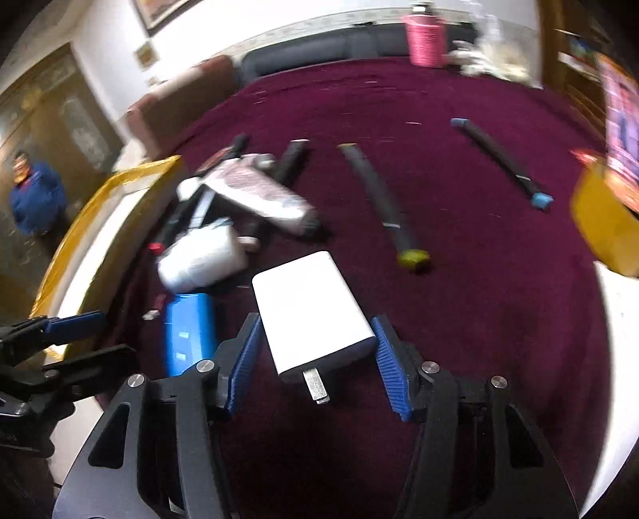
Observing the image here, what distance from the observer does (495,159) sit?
17.9 cm

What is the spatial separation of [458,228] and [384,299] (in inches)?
2.99

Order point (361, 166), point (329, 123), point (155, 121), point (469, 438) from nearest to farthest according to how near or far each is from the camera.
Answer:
1. point (469, 438)
2. point (361, 166)
3. point (329, 123)
4. point (155, 121)

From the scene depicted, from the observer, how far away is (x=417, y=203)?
174 mm

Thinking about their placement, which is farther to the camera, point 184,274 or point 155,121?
point 155,121

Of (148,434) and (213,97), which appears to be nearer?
(148,434)

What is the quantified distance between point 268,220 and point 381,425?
15.2 centimetres

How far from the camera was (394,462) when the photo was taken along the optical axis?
8.7 cm

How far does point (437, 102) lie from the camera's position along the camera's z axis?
26.3 cm

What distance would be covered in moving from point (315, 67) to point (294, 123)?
0.407 m

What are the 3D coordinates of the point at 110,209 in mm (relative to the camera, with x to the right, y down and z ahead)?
(-351, -87, 299)

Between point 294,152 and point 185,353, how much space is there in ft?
0.683

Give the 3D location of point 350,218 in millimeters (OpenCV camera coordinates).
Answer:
(26, -32, 183)

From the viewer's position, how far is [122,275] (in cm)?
19.2

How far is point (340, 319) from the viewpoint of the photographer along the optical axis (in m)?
0.105

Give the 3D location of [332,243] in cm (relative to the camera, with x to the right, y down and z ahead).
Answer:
(1.1, -1.2, 17.4)

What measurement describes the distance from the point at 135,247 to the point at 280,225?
17.0cm

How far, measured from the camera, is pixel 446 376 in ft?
0.226

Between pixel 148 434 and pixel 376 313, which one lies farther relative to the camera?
pixel 376 313

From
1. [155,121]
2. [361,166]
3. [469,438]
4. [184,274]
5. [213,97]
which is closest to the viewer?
[469,438]

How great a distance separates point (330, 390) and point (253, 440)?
0.056m

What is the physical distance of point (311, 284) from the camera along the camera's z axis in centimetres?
12.0

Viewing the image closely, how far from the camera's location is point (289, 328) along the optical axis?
0.346 ft
